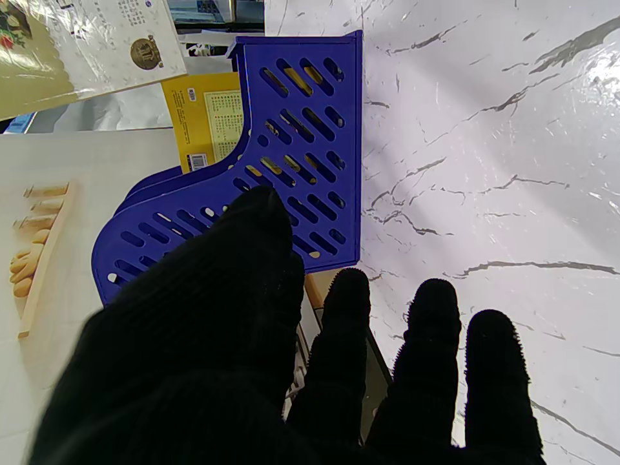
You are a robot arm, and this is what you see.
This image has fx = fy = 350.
Give me the range from the camera to the yellow book located at [210, 117]. 48 cm
closest to cam between the spot at pixel [20, 129] and the spot at pixel [143, 216]? the spot at pixel [143, 216]
Measure the yellow book located at [210, 117] to the spot at pixel [20, 129], straight line. 212 cm
How much distance separates the camera from the spot at pixel [23, 75]? 34 cm
Which one's nearer, the spot at pixel [611, 79] or the spot at pixel [145, 248]? the spot at pixel [611, 79]
Camera-wise, the spot at pixel [520, 214] or the spot at pixel [436, 254], which is closer? the spot at pixel [520, 214]
distance from the spot at pixel [23, 75] to the spot at pixel [520, 214]? 44 cm
